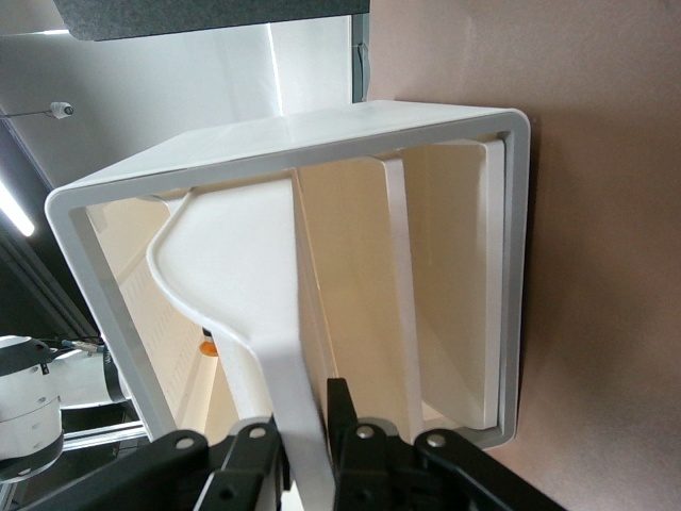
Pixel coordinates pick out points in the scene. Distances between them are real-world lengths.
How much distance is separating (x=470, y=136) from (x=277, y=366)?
8.25 inches

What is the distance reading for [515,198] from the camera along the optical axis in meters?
0.27

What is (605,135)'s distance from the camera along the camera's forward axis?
207 mm

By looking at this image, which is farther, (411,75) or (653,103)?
(411,75)

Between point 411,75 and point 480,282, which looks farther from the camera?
point 411,75

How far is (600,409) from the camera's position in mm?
243

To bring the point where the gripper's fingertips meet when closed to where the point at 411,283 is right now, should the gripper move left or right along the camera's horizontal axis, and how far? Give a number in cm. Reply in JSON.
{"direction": "right", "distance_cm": 5.8}

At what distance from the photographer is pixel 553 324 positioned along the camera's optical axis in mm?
278

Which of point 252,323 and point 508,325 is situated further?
point 508,325

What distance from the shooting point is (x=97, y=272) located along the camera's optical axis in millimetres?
250

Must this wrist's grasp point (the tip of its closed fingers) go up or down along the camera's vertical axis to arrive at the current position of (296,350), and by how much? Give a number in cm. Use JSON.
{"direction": "up", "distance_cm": 3.8}

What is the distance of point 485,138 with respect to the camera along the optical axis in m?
0.26

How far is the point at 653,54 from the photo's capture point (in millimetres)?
174

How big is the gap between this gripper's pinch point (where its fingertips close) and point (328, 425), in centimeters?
3.8

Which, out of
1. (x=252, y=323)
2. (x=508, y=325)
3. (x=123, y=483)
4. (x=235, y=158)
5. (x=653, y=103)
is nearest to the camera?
(x=123, y=483)

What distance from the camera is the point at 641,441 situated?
216 mm

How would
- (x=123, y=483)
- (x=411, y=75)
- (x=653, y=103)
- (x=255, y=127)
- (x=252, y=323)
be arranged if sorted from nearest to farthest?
(x=123, y=483)
(x=252, y=323)
(x=653, y=103)
(x=255, y=127)
(x=411, y=75)

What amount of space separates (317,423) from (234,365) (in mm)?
89

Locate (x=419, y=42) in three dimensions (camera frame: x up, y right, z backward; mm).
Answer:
(232, 81, -437)

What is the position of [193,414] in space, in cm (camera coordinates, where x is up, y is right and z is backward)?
(-12.9, -12.6, -34.2)

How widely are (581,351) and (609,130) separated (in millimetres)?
132

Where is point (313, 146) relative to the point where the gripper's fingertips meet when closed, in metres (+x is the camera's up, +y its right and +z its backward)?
(0.128, -0.007, -0.074)

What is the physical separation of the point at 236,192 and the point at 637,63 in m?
0.21

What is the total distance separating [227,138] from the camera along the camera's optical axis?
14.18 inches

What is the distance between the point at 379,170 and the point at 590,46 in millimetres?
128

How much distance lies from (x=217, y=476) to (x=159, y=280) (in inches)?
2.96

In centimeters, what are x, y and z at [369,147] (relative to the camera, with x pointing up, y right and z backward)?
(6.6, 1.5, -24.4)
